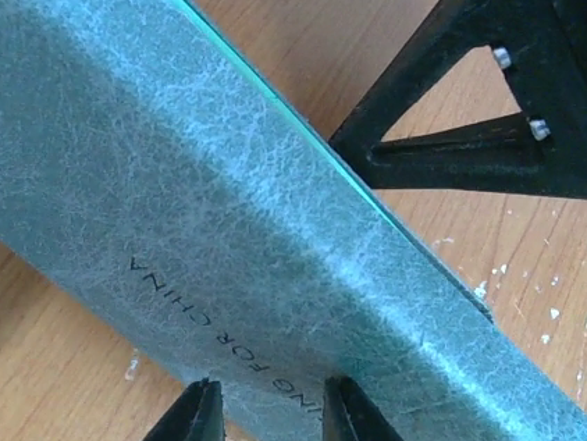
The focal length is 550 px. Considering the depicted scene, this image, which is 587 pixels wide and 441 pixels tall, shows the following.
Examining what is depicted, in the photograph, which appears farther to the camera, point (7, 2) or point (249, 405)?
point (249, 405)

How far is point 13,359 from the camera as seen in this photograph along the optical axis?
0.127 metres

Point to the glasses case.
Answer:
[174, 201]

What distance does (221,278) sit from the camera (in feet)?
0.296

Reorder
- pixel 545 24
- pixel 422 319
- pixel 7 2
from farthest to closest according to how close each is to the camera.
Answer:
pixel 545 24 → pixel 422 319 → pixel 7 2

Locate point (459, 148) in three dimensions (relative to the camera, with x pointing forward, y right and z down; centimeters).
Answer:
(16.3, 4.9, -2.1)

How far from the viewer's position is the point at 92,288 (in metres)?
0.109

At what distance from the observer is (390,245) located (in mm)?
89

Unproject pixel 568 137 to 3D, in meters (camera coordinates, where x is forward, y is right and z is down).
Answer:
(0.135, 0.067, -0.020)

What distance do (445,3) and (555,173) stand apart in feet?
0.169

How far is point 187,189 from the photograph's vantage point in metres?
0.078

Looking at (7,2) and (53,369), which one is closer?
(7,2)

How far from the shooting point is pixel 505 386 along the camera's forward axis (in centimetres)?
9.5

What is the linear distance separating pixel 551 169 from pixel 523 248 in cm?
9.4

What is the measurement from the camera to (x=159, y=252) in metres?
0.091

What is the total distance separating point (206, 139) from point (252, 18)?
118 mm

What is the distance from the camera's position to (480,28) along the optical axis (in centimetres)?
12.8
